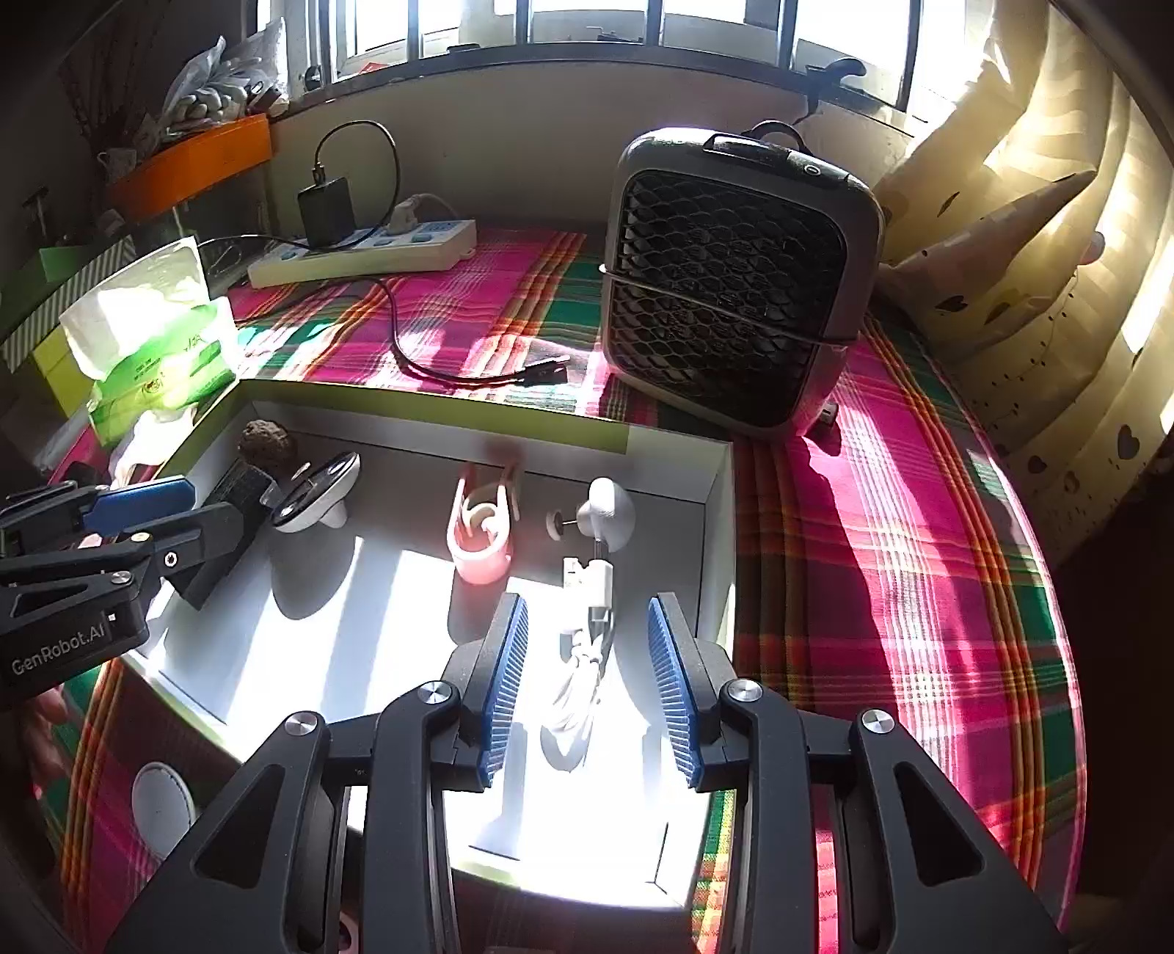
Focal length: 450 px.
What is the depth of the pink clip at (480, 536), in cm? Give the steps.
True size ~ 3.6 cm
Edge pixels: (473, 584), (488, 484)
Size in pixels = sqrt((488 - 473)**2 + (584 - 484)**2) = 101 px
Distance from the camera = focal length * true size / size in pixels = 450 * 3.6 / 101 = 16.0 cm
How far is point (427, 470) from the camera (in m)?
0.188
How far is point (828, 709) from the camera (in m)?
0.127
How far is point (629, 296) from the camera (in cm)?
18.4
